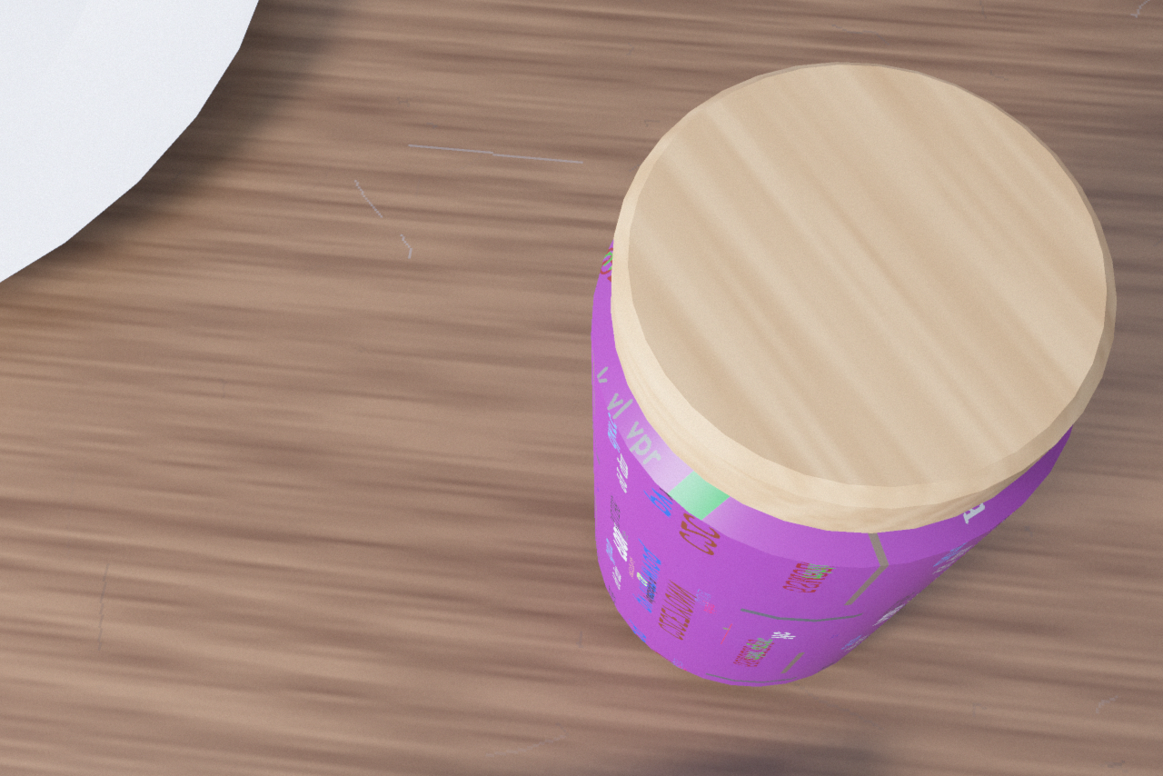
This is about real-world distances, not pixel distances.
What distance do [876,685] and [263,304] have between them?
17.4 cm

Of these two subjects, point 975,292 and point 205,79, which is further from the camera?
point 205,79

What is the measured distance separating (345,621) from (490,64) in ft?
0.51

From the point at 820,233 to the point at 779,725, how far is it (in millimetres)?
144

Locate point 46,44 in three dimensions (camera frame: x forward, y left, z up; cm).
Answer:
(32.5, 14.8, 9.5)

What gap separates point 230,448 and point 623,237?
16.5 centimetres

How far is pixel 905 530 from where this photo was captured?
0.15 metres

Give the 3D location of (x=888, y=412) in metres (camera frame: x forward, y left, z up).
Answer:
(0.140, -0.036, -0.003)

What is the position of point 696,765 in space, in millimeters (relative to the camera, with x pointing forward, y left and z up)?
(255, -25, -82)

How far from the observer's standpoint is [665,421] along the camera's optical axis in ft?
0.48

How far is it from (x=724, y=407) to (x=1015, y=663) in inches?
6.18

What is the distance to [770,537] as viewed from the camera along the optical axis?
153 millimetres

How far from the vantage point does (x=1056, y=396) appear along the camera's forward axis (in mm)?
140

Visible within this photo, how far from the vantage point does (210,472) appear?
282 millimetres

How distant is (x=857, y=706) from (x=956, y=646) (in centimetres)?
2.7

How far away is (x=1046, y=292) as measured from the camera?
0.14m

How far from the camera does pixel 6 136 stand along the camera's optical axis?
311 millimetres

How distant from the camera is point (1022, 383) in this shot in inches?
5.54

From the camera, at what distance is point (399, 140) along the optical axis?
316mm

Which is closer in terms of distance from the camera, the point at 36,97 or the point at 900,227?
the point at 900,227
